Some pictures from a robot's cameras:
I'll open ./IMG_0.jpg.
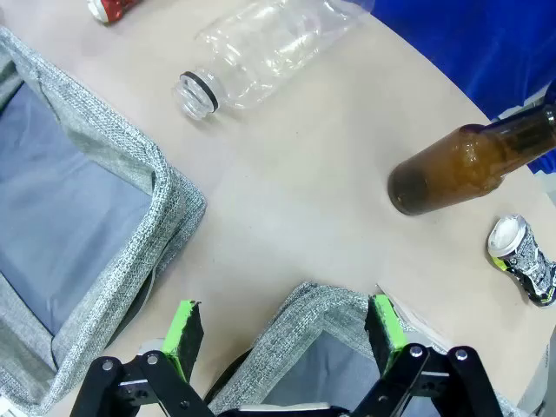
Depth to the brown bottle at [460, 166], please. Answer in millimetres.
193

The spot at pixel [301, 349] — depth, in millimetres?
252

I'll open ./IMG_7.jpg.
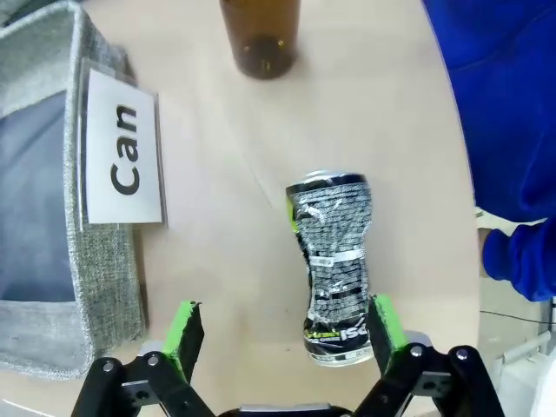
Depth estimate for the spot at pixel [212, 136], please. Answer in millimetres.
251

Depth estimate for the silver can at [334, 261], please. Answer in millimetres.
205

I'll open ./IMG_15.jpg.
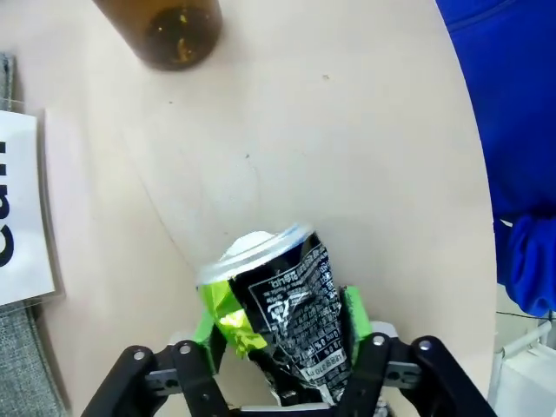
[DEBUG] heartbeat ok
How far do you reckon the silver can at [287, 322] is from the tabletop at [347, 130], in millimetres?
109

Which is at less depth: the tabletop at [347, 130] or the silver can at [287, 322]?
silver can

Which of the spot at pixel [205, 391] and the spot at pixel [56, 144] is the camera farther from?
spot at pixel [56, 144]

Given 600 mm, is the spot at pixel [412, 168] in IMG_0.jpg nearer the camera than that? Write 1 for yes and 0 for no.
1

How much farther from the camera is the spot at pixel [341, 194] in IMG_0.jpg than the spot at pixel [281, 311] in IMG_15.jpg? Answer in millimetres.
183

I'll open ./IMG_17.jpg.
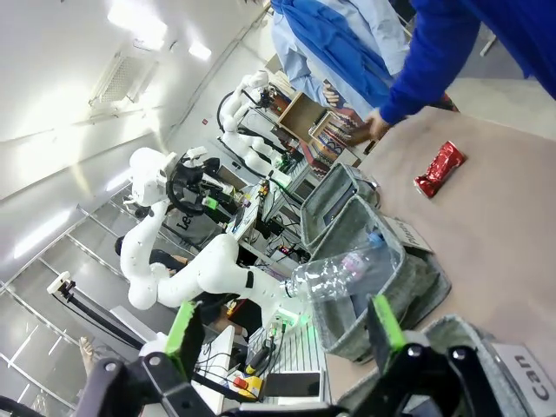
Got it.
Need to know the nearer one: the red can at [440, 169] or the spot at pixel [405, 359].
spot at pixel [405, 359]

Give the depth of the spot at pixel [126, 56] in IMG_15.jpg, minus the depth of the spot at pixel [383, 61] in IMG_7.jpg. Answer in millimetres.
-96

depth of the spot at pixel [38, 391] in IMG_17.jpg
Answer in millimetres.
1856

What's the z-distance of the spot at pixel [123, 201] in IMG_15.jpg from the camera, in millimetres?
161

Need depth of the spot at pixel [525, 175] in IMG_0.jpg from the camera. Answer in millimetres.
339

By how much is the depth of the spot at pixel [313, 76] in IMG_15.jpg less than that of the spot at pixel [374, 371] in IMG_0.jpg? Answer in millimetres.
96

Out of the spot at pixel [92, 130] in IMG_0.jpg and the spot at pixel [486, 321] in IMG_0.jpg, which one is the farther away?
spot at pixel [486, 321] in IMG_0.jpg

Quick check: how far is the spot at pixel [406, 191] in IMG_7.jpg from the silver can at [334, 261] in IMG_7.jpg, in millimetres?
99

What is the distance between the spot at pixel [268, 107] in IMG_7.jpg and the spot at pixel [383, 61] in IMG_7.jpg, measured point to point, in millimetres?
117

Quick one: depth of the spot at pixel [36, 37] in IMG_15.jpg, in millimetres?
156

